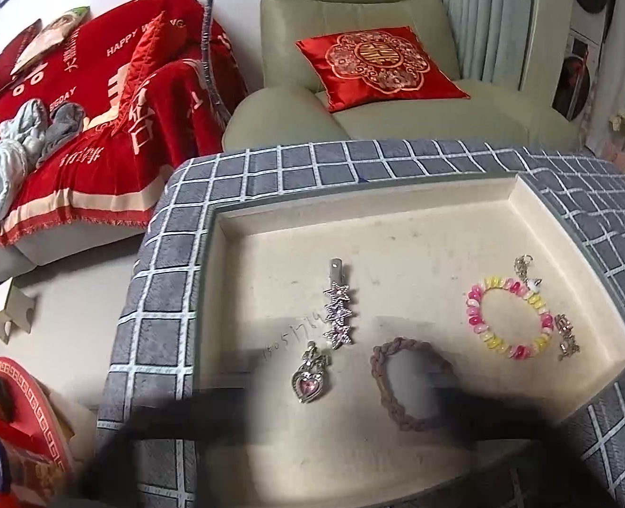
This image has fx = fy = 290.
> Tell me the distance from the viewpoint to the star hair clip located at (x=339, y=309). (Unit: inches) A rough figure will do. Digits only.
7
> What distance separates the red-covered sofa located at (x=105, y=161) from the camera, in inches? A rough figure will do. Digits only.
26
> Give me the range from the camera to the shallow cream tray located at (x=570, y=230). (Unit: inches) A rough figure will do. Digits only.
7
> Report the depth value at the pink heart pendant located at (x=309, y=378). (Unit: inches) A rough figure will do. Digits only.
6
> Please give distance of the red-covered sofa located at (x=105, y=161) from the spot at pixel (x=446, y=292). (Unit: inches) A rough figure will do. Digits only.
35
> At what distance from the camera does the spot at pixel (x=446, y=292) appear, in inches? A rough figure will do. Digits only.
8
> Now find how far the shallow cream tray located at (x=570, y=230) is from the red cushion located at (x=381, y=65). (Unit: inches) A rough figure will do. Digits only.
28
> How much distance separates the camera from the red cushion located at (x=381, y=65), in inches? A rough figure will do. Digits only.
27
